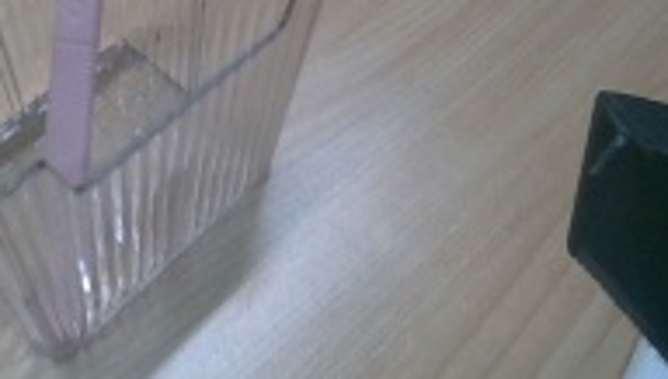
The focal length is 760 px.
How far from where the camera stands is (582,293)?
10.13 inches

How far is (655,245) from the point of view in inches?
3.39

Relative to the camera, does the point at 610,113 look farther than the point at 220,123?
No

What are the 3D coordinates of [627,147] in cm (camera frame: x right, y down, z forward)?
(3.2, -0.5, 8.8)

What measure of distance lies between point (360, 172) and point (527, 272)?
0.206 feet

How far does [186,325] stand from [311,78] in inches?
4.17

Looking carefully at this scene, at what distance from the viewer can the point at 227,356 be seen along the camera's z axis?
0.23m

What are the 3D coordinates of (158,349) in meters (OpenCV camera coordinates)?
(-0.052, 0.047, 0.221)

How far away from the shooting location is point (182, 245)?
230mm

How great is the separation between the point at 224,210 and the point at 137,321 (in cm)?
4.5

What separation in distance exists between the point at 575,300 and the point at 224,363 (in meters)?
0.11

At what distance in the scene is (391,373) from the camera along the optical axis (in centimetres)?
23.2

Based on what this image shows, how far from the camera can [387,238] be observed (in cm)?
25.5

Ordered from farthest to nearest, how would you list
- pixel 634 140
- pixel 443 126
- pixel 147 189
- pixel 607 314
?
pixel 443 126, pixel 607 314, pixel 147 189, pixel 634 140

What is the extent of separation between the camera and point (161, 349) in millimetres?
222

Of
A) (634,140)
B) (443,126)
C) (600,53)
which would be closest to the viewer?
(634,140)

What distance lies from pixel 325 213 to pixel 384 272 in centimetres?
2.7

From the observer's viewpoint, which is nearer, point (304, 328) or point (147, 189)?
point (147, 189)

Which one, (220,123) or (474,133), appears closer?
(220,123)

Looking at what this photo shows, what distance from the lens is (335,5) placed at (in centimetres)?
30.4

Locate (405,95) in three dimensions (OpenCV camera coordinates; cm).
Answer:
(2.5, -3.5, 28.6)

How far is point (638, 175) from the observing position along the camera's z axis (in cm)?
8.7

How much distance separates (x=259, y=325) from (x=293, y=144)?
6.7 centimetres
